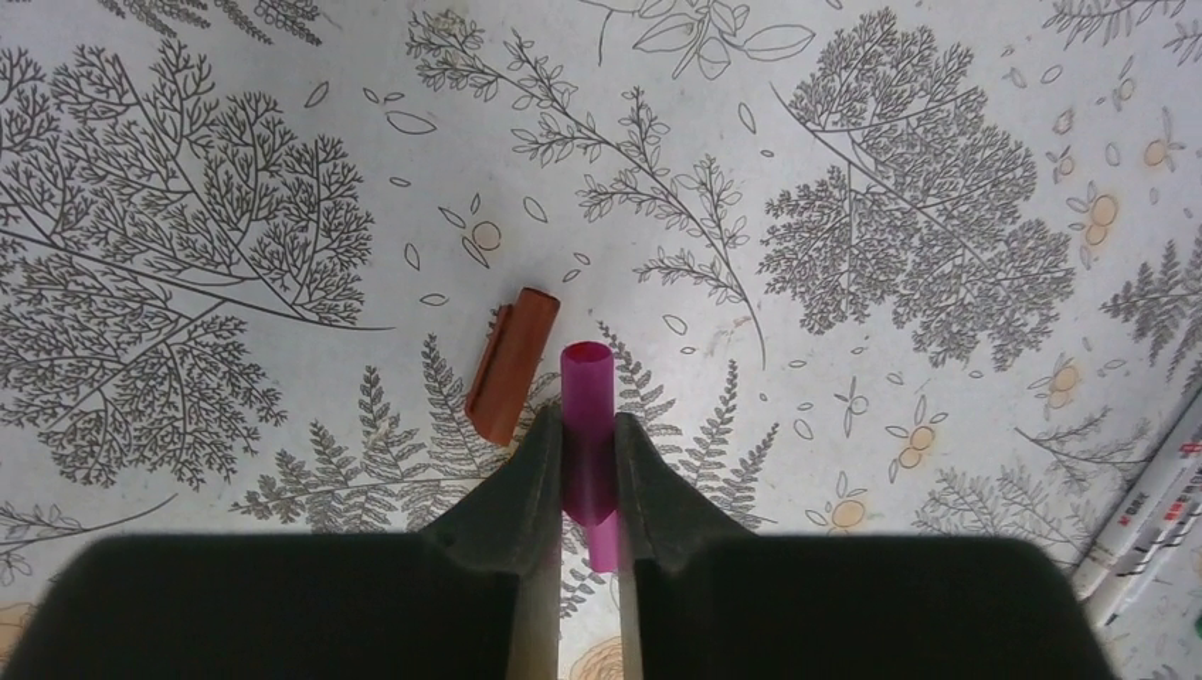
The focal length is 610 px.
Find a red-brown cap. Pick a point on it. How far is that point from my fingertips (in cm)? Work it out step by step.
Where the fingertips would meet: at (595, 423), depth ≈ 14.9 cm
Red-brown cap: at (510, 361), depth ≈ 15.8 cm
Ahead = object depth − fingertip depth = 15.8 − 14.9 = 0.9 cm
Right of the fingertips ≈ -2.2 cm
Down from the fingertips ≈ -1.5 cm
Distance = √(ahead² + right² + down²) = √(0.9² + (-2.2)² + (-1.5)²) = 2.8 cm
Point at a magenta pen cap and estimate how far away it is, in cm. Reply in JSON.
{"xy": [586, 386], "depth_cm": 12.4}
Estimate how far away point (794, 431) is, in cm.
19.7
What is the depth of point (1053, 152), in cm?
18.9
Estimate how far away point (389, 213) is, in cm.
14.9
